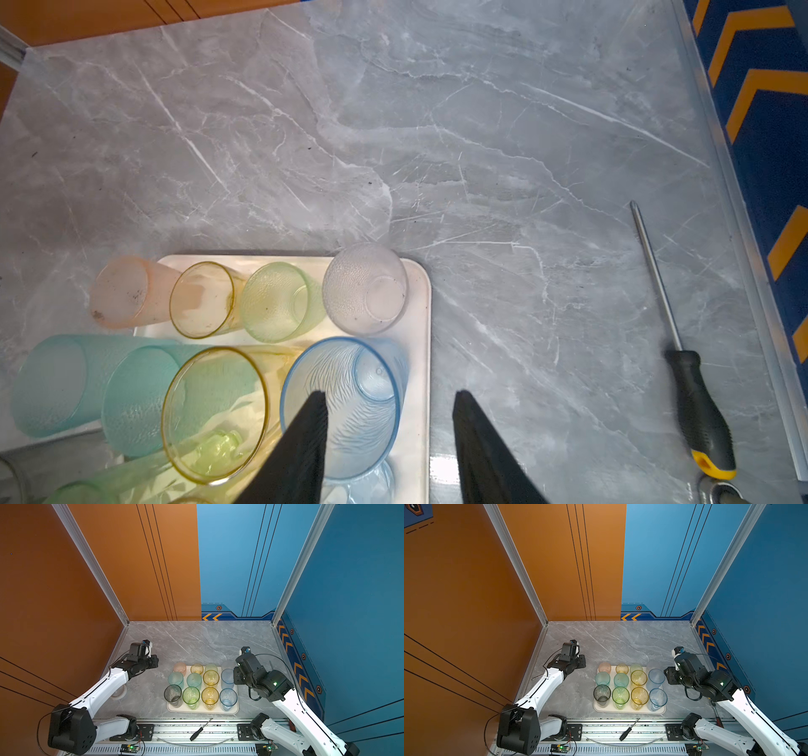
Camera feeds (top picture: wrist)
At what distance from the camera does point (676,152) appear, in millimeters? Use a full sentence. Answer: The camera sees point (676,152) at a depth of 331 mm.
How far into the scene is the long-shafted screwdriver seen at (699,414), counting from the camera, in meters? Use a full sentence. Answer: Along the camera's viewing axis, the long-shafted screwdriver seen at (699,414) is 0.253 m out.
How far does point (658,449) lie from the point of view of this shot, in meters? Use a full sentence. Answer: From the viewpoint of this photo, point (658,449) is 0.269 m away.
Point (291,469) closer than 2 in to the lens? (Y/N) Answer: N.
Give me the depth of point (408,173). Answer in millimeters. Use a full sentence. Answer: Along the camera's viewing axis, point (408,173) is 376 mm out.
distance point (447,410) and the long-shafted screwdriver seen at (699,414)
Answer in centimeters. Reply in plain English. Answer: Straight-line distance, point (447,410) to the long-shafted screwdriver seen at (699,414): 22.3 cm.
